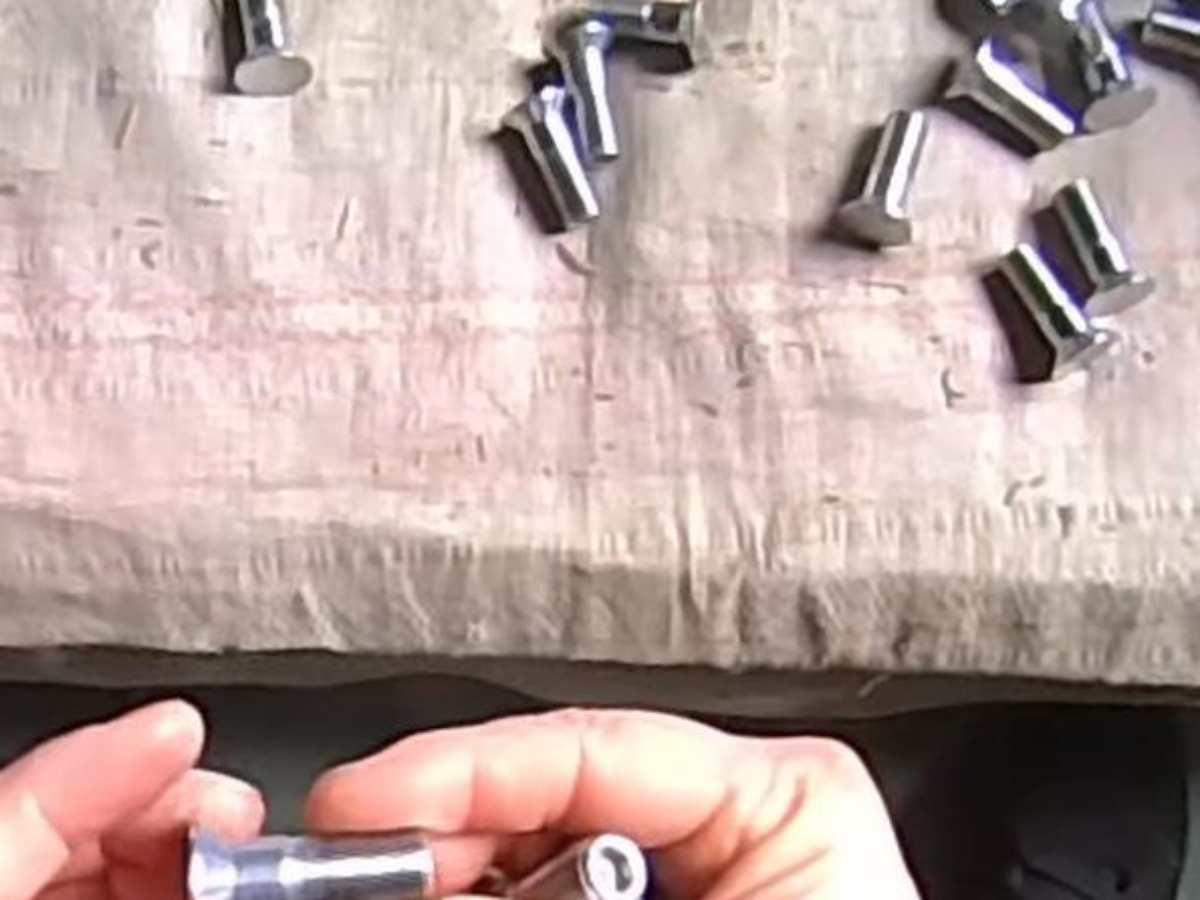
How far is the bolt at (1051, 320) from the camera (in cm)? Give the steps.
Endpoints: (995, 262), (1087, 365)
Physical size ≈ 3.6 cm
Apparent size = √((1087 - 995)² + (365 - 262)²) = 138 px
Focal length ≈ 1610 px
Distance from the camera = focal length × physical size / apparent size = 1610 × 3.6 / 138 = 42.0 cm
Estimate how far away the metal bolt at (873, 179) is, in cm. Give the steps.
Endpoints: (894, 111), (874, 250)
Physical size ≈ 3.7 cm
Apparent size = √((894 - 874)² + (250 - 111)²) = 140 px
Distance from the camera = focal length × physical size / apparent size = 1610 × 3.7 / 140 = 42.5 cm
